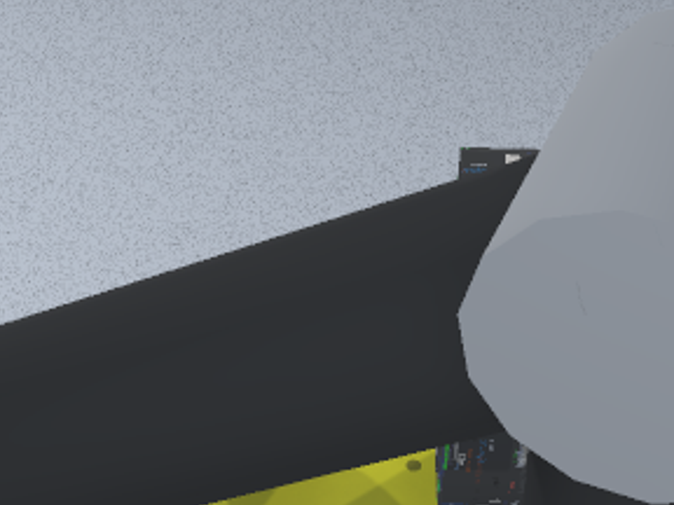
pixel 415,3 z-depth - 255.4 centimetres.
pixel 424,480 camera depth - 101.1 centimetres.
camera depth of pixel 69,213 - 215.9 centimetres.
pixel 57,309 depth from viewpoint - 44.8 centimetres.
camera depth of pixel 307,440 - 40.3 centimetres.
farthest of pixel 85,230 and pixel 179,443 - Pixel 85,230.
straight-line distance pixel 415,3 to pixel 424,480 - 162.1 centimetres.
